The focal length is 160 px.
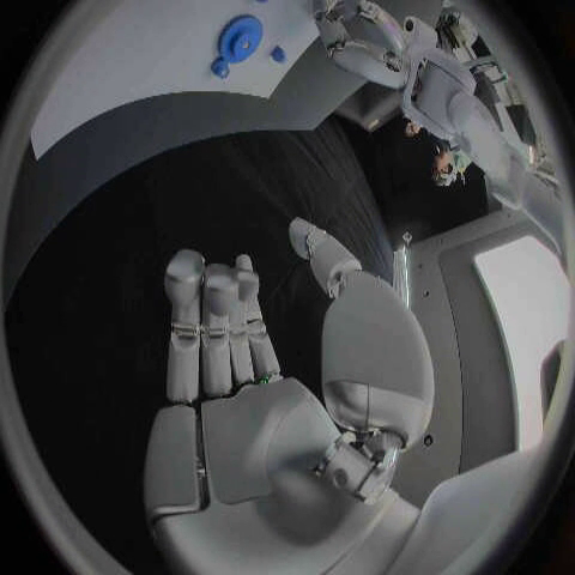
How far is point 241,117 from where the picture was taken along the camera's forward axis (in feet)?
0.907

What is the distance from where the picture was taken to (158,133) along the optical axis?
0.523 feet

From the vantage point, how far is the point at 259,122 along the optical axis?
1.107 feet

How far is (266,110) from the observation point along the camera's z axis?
30.6 centimetres
